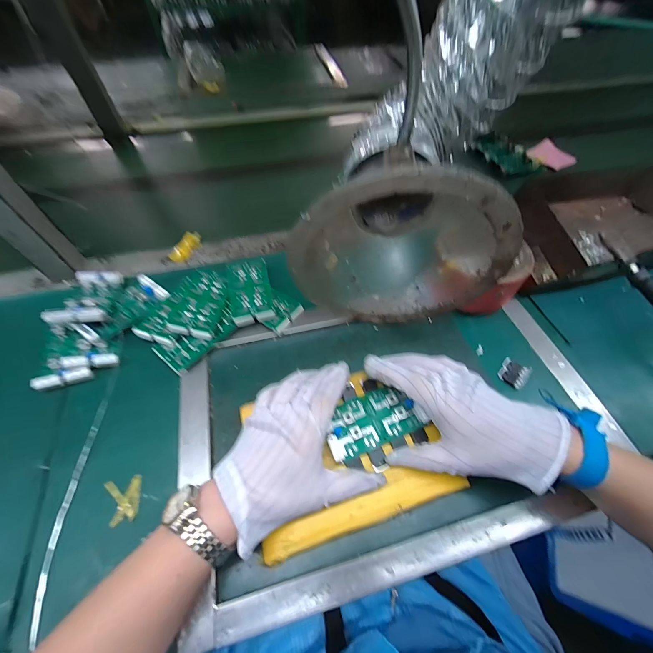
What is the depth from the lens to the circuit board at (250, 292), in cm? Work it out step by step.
Edge pixels: (244, 261), (255, 322)
Physical size across the view ≈ 8.6 cm
Apparent size = √((255 - 244)² + (322 - 261)²) = 62 px
Focal length ≈ 290 px
Distance = focal length · physical size / apparent size = 290 · 8.6 / 62 = 40.2 cm
